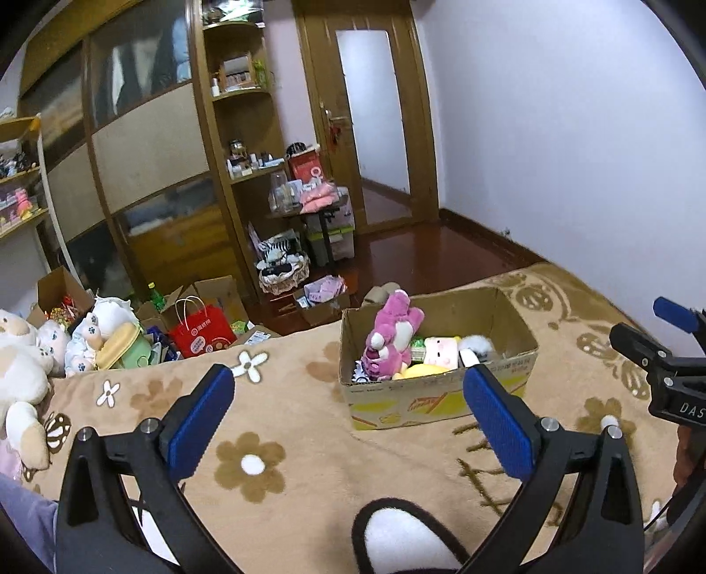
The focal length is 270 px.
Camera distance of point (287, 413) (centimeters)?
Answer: Point (287, 413) sits about 37.8cm away.
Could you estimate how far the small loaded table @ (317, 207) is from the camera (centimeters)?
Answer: 113.1cm or so.
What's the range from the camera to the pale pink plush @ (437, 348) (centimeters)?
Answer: It's roughly 36.8cm from the lens.
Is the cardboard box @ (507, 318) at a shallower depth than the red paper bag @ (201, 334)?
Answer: Yes.
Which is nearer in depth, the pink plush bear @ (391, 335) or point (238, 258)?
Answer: Going with the pink plush bear @ (391, 335).
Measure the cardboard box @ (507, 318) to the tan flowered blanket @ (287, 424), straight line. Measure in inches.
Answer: The distance is about 14.1in.
